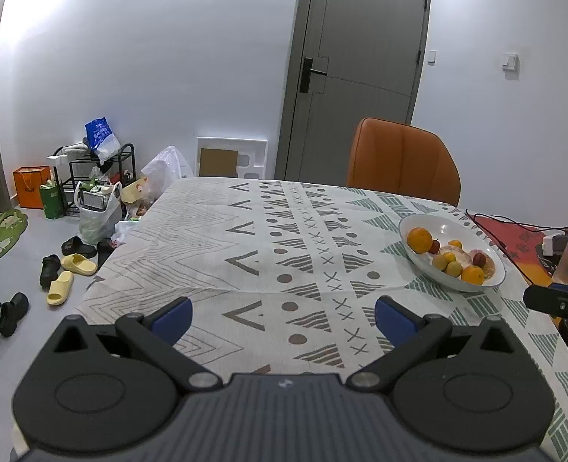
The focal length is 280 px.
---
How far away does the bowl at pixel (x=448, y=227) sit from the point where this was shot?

46.4 cm

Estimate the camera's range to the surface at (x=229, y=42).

138.7 cm

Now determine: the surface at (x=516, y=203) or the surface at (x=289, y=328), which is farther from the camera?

The surface at (x=516, y=203)

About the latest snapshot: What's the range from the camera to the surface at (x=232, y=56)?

143.9 cm

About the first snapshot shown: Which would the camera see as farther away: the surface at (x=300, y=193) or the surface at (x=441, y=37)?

The surface at (x=441, y=37)

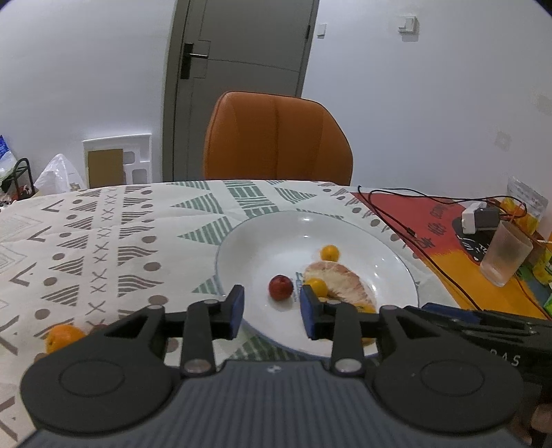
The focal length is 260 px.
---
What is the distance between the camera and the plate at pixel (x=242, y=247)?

26.7 cm

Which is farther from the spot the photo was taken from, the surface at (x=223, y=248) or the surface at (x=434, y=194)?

The surface at (x=434, y=194)

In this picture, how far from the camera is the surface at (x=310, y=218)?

32.3 cm

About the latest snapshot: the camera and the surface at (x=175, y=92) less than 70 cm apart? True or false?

False

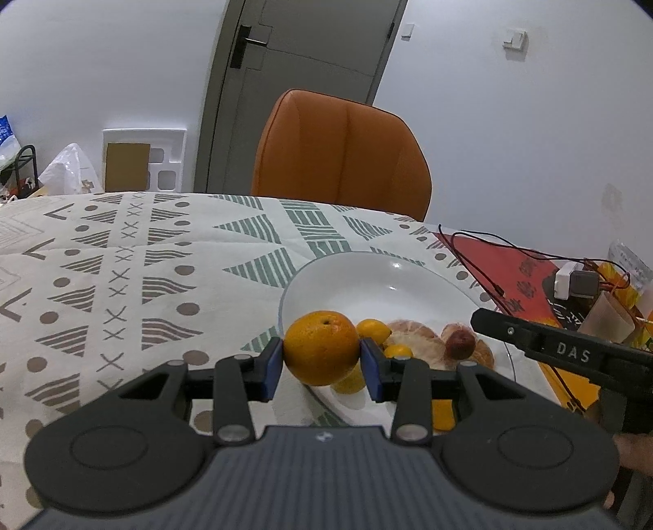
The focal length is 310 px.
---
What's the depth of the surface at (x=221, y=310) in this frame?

23.4 cm

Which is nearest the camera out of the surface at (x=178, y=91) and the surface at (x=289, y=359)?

The surface at (x=289, y=359)

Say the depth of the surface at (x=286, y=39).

116.1 cm

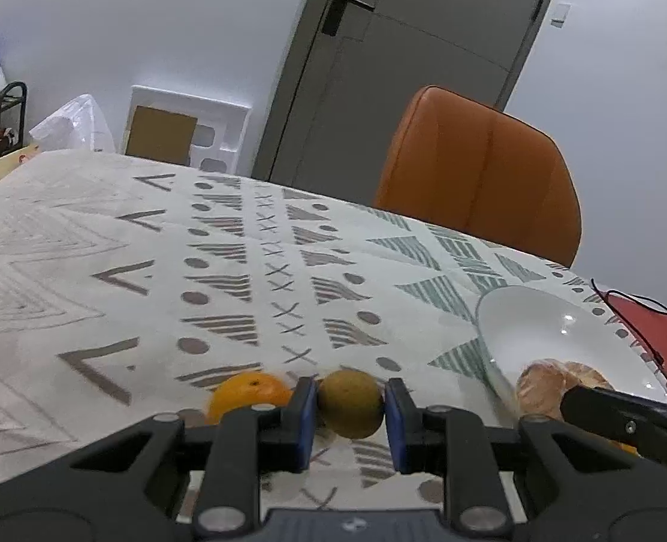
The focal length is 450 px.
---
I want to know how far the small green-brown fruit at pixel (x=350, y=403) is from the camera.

13.4 cm

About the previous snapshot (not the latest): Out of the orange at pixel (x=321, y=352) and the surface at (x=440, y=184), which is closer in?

The orange at pixel (x=321, y=352)

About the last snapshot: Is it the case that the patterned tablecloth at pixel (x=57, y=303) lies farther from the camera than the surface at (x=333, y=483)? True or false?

True

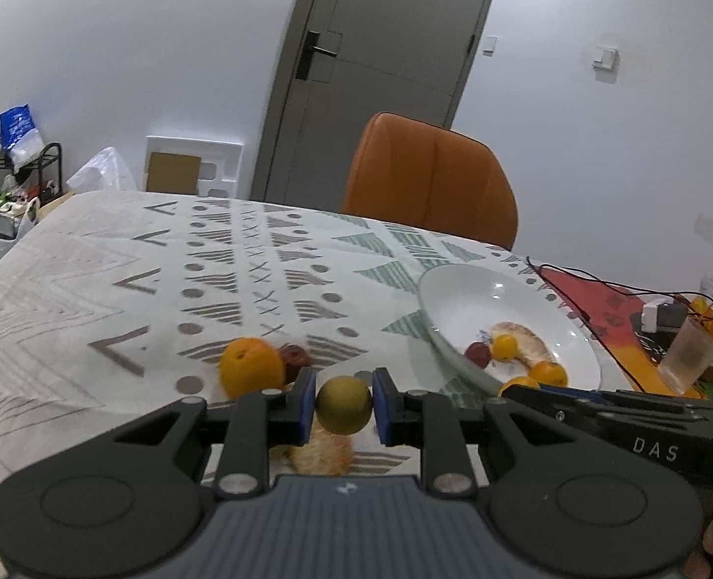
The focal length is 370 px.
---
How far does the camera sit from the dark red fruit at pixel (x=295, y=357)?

23.9 cm

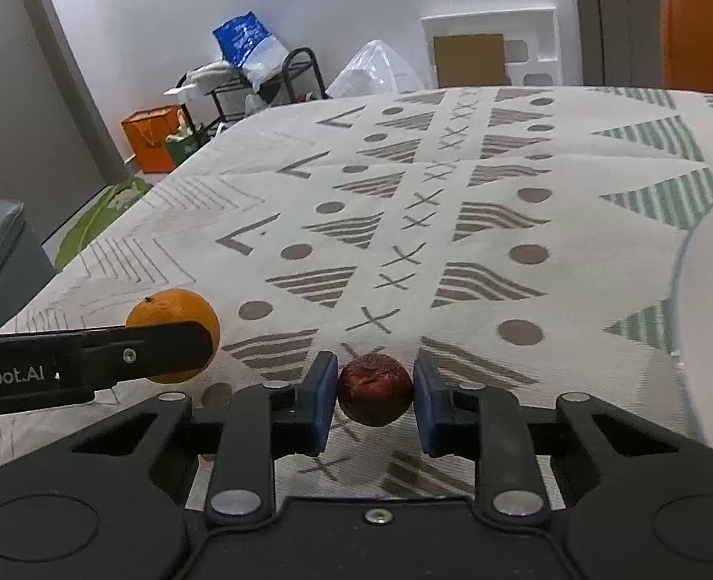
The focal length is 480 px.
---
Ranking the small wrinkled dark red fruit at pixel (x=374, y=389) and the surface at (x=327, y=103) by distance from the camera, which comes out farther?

The surface at (x=327, y=103)

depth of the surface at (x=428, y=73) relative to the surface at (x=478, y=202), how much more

131.4 cm

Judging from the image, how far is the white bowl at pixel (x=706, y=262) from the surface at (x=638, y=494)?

13.4 cm

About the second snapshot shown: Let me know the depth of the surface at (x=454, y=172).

71.9 cm

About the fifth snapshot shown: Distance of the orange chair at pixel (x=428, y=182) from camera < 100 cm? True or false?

True

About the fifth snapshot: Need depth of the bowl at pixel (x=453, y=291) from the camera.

37.7 cm

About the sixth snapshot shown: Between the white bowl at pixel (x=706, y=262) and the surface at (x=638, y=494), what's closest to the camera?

The surface at (x=638, y=494)

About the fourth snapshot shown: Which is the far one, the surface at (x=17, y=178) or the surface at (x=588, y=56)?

The surface at (x=588, y=56)

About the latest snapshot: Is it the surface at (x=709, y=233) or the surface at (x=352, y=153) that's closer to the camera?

The surface at (x=709, y=233)

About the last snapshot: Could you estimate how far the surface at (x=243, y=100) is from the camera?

182.0 cm

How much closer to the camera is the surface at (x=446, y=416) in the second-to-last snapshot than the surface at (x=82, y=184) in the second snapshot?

112.2 cm

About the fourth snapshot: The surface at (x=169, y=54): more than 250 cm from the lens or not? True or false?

False

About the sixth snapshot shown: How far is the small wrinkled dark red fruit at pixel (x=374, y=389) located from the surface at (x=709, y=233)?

14.3 cm

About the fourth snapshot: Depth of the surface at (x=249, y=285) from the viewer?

31.7 cm

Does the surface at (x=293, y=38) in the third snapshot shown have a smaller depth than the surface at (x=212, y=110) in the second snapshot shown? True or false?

True

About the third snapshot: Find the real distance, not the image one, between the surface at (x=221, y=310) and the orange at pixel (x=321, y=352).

12.8 cm

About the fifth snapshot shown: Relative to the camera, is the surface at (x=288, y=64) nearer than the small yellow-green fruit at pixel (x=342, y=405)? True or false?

False

